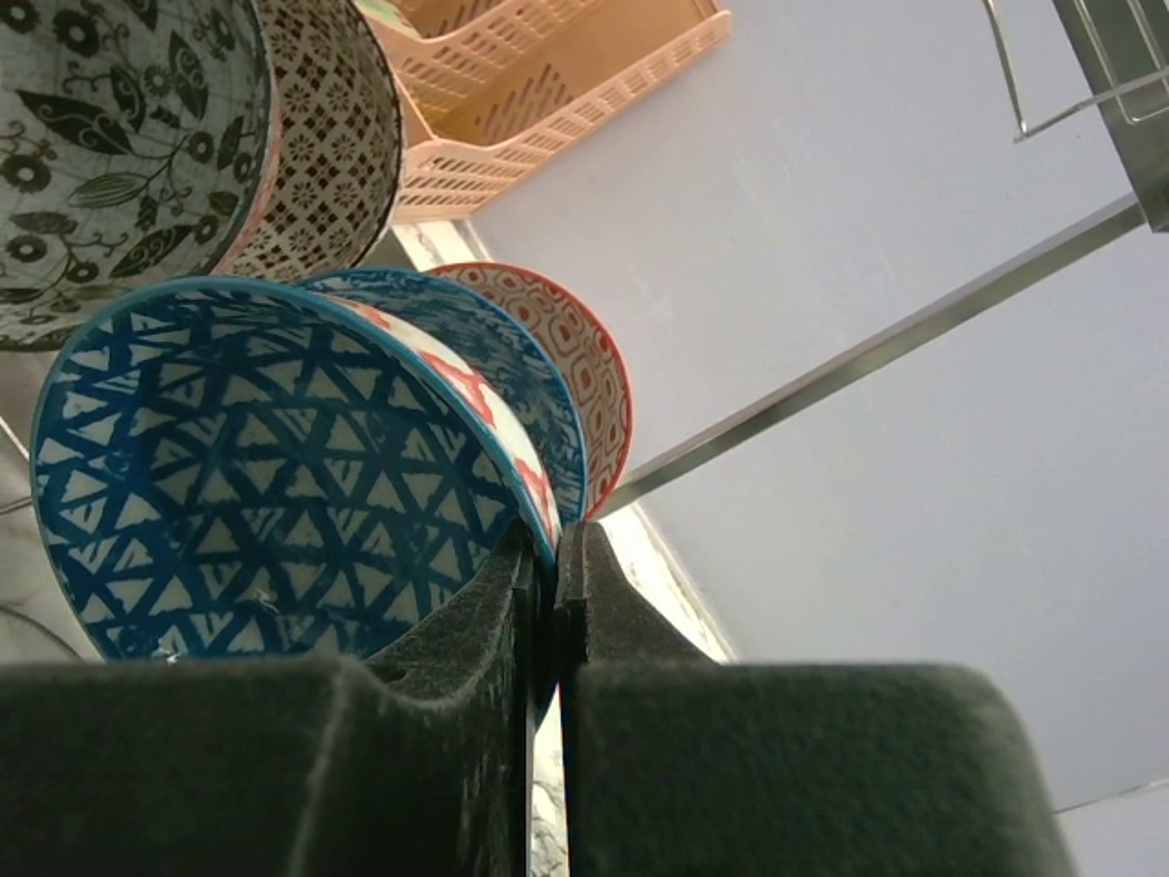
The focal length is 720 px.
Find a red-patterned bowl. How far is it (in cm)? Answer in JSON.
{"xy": [570, 333], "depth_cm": 27.3}
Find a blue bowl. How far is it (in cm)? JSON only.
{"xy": [262, 479], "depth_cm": 17.0}
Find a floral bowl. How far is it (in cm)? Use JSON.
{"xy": [136, 101], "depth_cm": 20.2}
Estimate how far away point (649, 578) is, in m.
0.629
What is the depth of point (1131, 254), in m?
0.586
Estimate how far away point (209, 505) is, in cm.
16.8
